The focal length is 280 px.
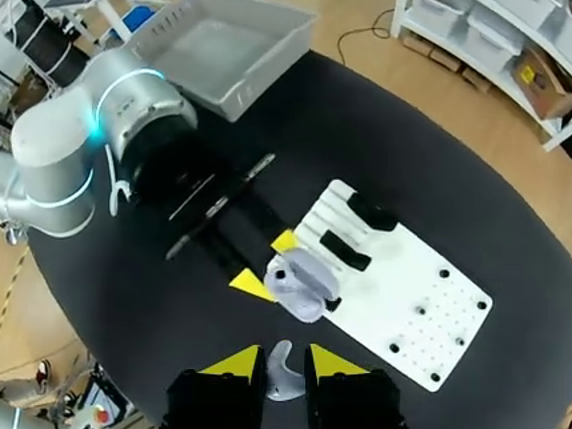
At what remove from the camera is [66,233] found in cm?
29.1

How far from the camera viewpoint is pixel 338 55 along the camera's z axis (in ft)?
4.533

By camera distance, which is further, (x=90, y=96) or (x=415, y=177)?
(x=415, y=177)

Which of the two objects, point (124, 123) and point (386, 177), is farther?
point (386, 177)

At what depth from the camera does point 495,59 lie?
99.2 centimetres

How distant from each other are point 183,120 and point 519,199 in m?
0.484

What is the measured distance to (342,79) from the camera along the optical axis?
1.435 ft

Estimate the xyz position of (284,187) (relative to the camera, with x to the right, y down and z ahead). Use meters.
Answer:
(-0.002, -0.039, 0.397)

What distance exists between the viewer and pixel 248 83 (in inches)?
15.15

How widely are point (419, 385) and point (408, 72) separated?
1.515 m

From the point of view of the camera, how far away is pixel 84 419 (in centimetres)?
33.2

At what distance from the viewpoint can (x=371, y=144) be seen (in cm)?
39.9

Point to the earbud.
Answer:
[280, 372]

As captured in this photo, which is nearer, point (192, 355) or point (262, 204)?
point (262, 204)

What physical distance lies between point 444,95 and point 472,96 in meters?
0.193

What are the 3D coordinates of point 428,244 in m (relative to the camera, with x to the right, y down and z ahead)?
(0.196, 0.037, 0.352)

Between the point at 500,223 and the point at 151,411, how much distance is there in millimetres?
628

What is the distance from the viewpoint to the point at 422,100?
125.2 centimetres
